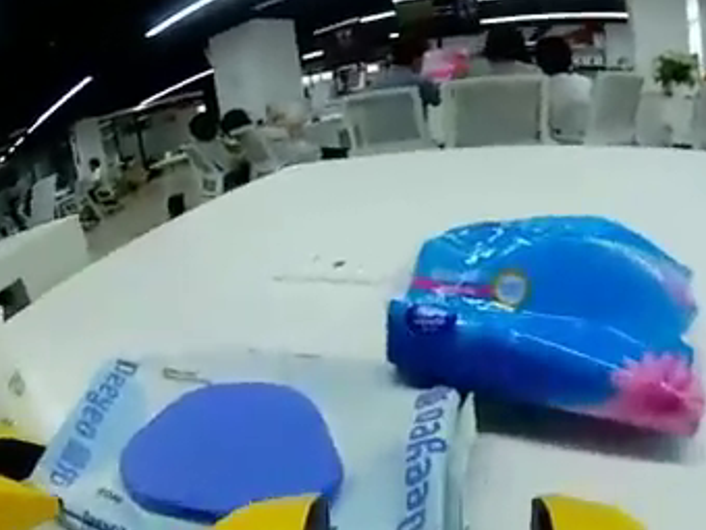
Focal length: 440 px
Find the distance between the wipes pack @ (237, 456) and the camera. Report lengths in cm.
It's roughly 17.0 cm from the lens.
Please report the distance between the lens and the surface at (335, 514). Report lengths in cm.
The camera is 13.8 cm from the surface at (335, 514).
